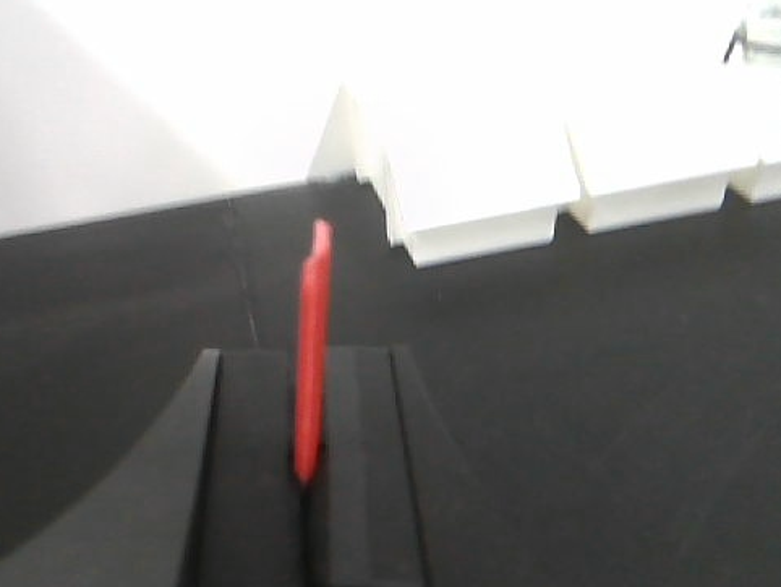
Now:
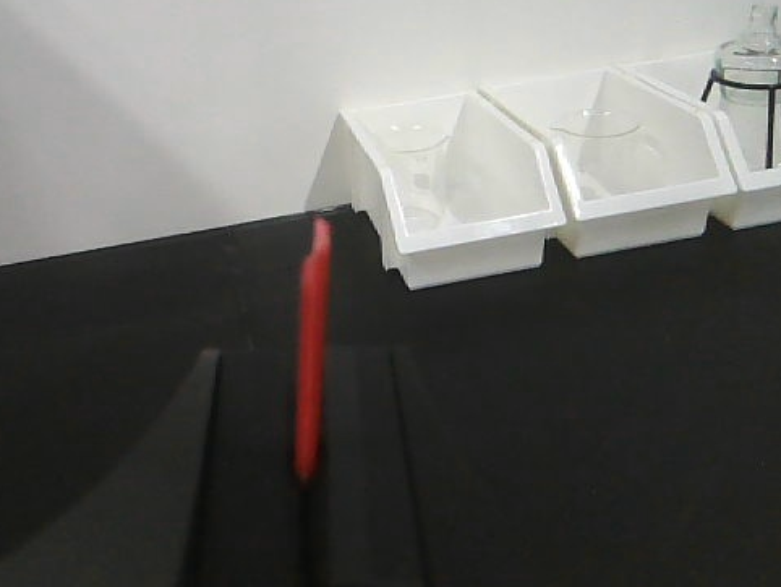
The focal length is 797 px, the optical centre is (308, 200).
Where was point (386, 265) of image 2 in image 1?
[391, 240]
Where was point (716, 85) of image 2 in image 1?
[739, 46]
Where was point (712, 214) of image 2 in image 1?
[730, 188]
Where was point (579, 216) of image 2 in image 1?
[592, 191]
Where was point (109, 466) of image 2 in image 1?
[105, 454]
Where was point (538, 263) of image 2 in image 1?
[550, 239]
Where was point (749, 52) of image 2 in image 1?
[775, 12]
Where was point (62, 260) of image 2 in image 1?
[56, 233]
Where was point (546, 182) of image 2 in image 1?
[560, 155]
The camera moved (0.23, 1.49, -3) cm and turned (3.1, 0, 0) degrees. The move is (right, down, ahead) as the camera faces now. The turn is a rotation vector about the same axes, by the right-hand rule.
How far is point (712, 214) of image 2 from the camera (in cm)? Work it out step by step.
Same point in image 1: (730, 188)
Lens distortion: small
Corrected for the turn = (730, 188) rotated by (-3.1, 0, 0) degrees = (730, 231)
Disparity in x = 730 - 712 = 18 px
Pixels from centre = 730 - 308 = 422 px
Depth = (focal length * move right - pixels from centre * move ahead) / disparity = (797 * 0.23 - 422 * (-3)) / 18 = (183.31 - (-1266)) / 18 = 1449.31 / 18 = 80.5 cm
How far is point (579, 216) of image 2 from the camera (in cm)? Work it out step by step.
Same point in image 1: (592, 191)
Lens distortion: small
Corrected for the turn = (592, 191) rotated by (-3.1, 0, 0) degrees = (592, 234)
Disparity in y = 234 - 216 = 18 px
Pixels from centre = 234 - 200 = 34 px
Depth = (focal length * move down - pixels from centre * move ahead) / disparity = (797 * 1.49 - 34 * (-3)) / 18 = (1187.53 - (-102)) / 18 = 1289.53 / 18 = 71.6 cm
